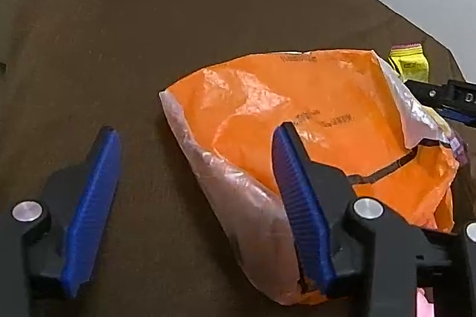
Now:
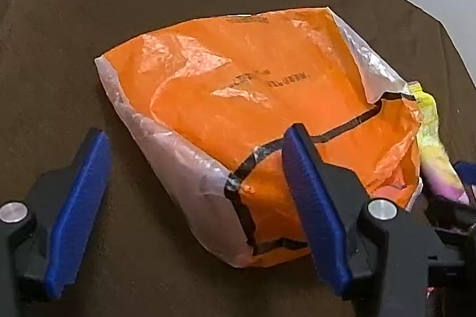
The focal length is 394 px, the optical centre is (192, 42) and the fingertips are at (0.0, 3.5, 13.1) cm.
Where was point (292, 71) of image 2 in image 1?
[340, 113]
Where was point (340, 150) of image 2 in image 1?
[383, 191]
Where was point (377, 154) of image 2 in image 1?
[416, 197]
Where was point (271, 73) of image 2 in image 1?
[321, 113]
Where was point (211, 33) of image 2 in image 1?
[266, 70]
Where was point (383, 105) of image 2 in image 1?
[420, 150]
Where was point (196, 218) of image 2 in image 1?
[253, 257]
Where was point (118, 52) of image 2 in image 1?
[181, 86]
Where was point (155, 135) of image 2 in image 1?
[226, 176]
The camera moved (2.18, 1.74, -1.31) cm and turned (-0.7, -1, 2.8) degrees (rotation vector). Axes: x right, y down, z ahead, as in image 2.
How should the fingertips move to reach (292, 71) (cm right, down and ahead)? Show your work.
In image 1: (340, 113)
Lens distortion: too large to triangulate
Depth ~ 18.3 cm
Right of the camera ~ 4.8 cm
Down from the camera ~ 1.4 cm
From the fingertips = (right, down, depth) - fingertips = (4.8, 1.4, 18.3) - (0.0, 3.5, 13.1) = (4.8, -2.1, 5.2) cm
Would closing now pinch that exact spot? no
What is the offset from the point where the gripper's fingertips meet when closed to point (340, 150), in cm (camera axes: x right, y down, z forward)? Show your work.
In image 1: (383, 191)
Lens distortion: too large to triangulate
Depth ~ 15.6 cm
Right of the camera ~ 6.3 cm
Down from the camera ~ 4.7 cm
From the fingertips = (right, down, depth) - fingertips = (6.3, 4.7, 15.6) - (0.0, 3.5, 13.1) = (6.3, 1.2, 2.5) cm
Would closing now pinch that exact spot? no
